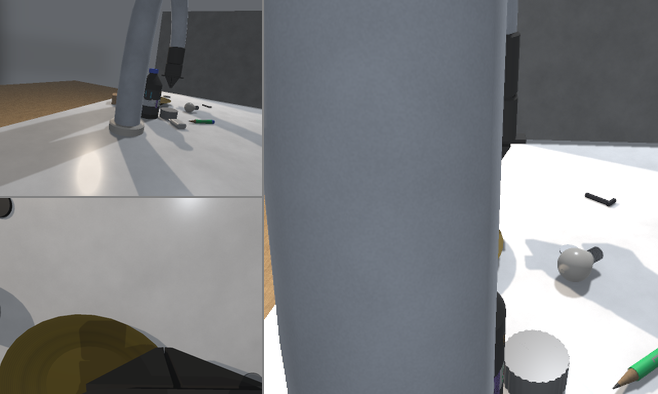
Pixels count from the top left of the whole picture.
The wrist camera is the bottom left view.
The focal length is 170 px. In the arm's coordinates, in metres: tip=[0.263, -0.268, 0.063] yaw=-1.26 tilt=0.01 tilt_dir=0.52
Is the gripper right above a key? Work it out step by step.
Key: at (5, 204)
Where the gripper would land: (158, 319)
Error right in the image ≈ -0.139 m
Error up in the image ≈ 0.107 m
Image right, in the arm's axes = (cos(yaw), sin(yaw)) = (cos(-1.26), sin(-1.26)) = (0.306, -0.952)
Image up, in the arm's axes = (-sin(yaw), cos(yaw)) = (0.952, 0.306)
Move = error right × image right + error up × image up = -0.139 × (0.306, -0.952) + 0.107 × (0.952, 0.306) = (0.059, 0.165) m
Goal = tip + move = (0.263, -0.268) + (0.059, 0.165) = (0.322, -0.103) m
Distance to move = √(0.059² + 0.165²) = 0.175 m
Lined up (within 0.02 m)? 0.175 ≥ 0.02, so no
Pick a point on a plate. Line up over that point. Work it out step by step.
Plate: at (65, 359)
Where the gripper would land: (158, 319)
Error right in the image ≈ -0.099 m
Error up in the image ≈ -0.045 m
Image right, in the arm's axes = (cos(yaw), sin(yaw)) = (cos(-1.26), sin(-1.26)) = (0.306, -0.952)
Image up, in the arm's axes = (-sin(yaw), cos(yaw)) = (0.952, 0.306)
Move = error right × image right + error up × image up = -0.099 × (0.306, -0.952) + (-0.045) × (0.952, 0.306) = (-0.073, 0.080) m
Goal = tip + move = (0.263, -0.268) + (-0.073, 0.080) = (0.190, -0.188) m
Distance to move = √((-0.073)² + 0.080²) = 0.108 m
Lined up already (within 0.02 m)? 0.108 ≥ 0.02, so no
